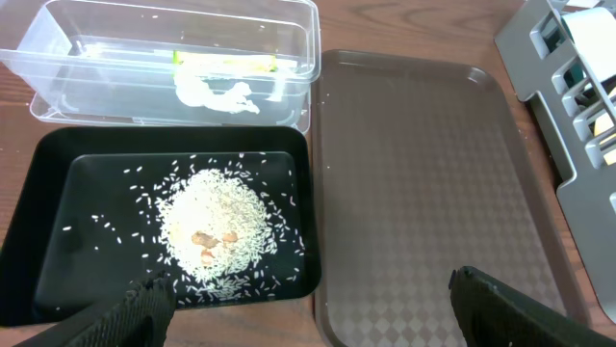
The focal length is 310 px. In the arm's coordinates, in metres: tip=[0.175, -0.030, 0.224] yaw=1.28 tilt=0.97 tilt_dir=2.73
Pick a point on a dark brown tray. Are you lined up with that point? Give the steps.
Dark brown tray: at (430, 203)
Spot straight below the gripper: (268, 325)
Error right in the image ≈ 0.190 m
Error up in the image ≈ 0.137 m
Image right, in the arm's axes = (cos(yaw), sin(yaw)) = (cos(1.28), sin(1.28)) = (0.287, 0.958)
Image up, in the arm's axes = (-sin(yaw), cos(yaw)) = (-0.958, 0.287)
Move = error right · image right + error up · image up = 0.190 · (0.287, 0.958) + 0.137 · (-0.958, 0.287) = (-0.077, 0.221) m
Goal = tip + move = (0.175, -0.030) + (-0.077, 0.221) = (0.098, 0.191) m
Distance to move = √((-0.077)² + 0.221²) = 0.234 m
Lined up (within 0.02 m)? 0.234 ≥ 0.02, so no
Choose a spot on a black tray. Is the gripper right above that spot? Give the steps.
Black tray: at (64, 266)
Spot straight below the gripper: (268, 325)
Error right in the image ≈ -0.195 m
Error up in the image ≈ 0.048 m
Image right, in the arm's axes = (cos(yaw), sin(yaw)) = (cos(1.28), sin(1.28)) = (0.287, 0.958)
Image up, in the arm's axes = (-sin(yaw), cos(yaw)) = (-0.958, 0.287)
Move = error right · image right + error up · image up = -0.195 · (0.287, 0.958) + 0.048 · (-0.958, 0.287) = (-0.102, -0.173) m
Goal = tip + move = (0.175, -0.030) + (-0.102, -0.173) = (0.073, -0.203) m
Distance to move = √((-0.102)² + (-0.173)²) = 0.201 m
Lined up (within 0.02 m)? 0.201 ≥ 0.02, so no
